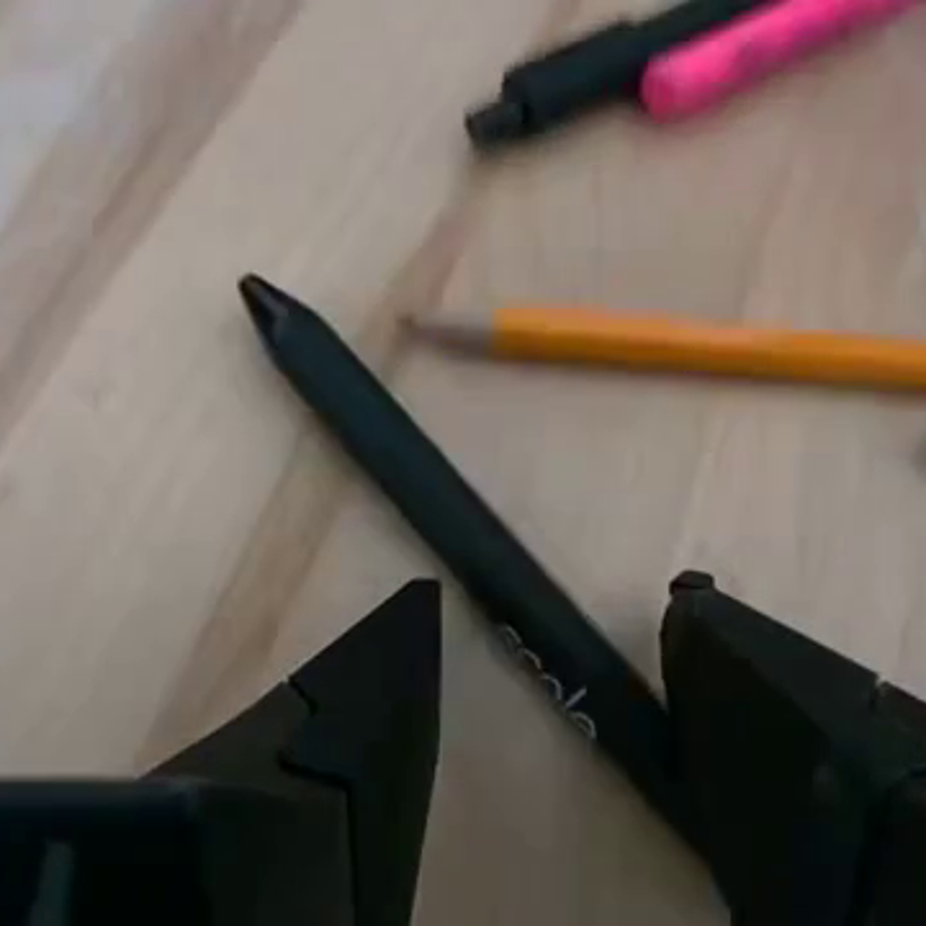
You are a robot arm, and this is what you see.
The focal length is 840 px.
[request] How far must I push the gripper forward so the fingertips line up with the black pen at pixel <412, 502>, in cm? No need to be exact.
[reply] That'd be 1 cm.
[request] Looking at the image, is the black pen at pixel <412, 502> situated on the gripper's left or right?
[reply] That's left.
